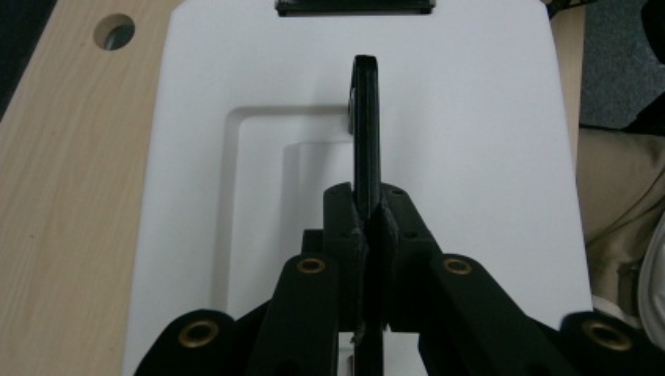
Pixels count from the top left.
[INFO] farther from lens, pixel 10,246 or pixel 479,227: pixel 10,246
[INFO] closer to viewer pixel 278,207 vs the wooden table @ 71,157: pixel 278,207
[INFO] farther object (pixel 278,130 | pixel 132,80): pixel 132,80
